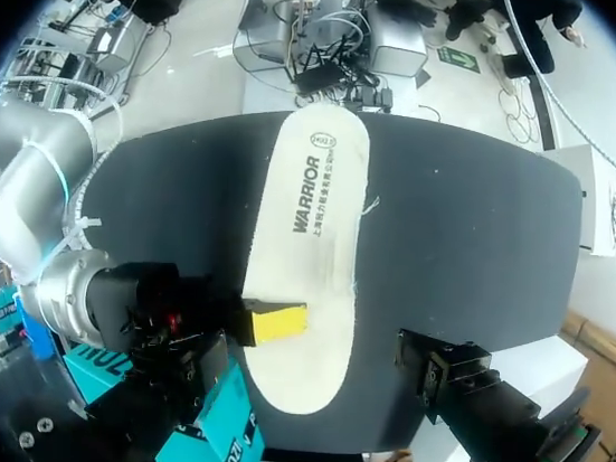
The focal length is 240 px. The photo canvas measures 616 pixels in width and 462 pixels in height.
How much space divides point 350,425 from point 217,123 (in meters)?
0.60

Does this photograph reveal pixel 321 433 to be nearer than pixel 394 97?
Yes

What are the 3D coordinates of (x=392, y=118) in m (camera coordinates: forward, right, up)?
(0.295, 0.119, 0.164)

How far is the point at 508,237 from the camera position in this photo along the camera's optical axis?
0.29 m

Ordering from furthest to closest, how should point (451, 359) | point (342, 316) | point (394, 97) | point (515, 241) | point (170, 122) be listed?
point (170, 122), point (394, 97), point (515, 241), point (342, 316), point (451, 359)

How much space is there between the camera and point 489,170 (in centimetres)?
28.6

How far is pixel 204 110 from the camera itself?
1039mm

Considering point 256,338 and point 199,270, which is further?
point 199,270

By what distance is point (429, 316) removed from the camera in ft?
1.04

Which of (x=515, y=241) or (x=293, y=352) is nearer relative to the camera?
(x=293, y=352)

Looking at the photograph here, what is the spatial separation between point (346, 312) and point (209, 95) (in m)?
1.30

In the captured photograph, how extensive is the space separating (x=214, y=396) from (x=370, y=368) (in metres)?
0.25

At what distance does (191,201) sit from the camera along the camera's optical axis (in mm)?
330

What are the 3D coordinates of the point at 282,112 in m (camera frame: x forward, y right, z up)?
(0.308, -0.037, 0.171)

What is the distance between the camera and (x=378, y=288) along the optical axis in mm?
319

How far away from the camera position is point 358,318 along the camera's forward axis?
32.6 cm

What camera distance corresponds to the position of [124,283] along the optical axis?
0.12 meters

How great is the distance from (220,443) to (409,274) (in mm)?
376

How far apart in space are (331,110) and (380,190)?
0.574 feet

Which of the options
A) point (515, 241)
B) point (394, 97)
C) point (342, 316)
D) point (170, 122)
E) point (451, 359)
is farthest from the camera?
point (170, 122)

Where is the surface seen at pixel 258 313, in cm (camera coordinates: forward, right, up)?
(13.9, -3.1, -5.1)

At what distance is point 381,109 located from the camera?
85.2cm

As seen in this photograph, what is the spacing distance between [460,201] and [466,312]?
183mm
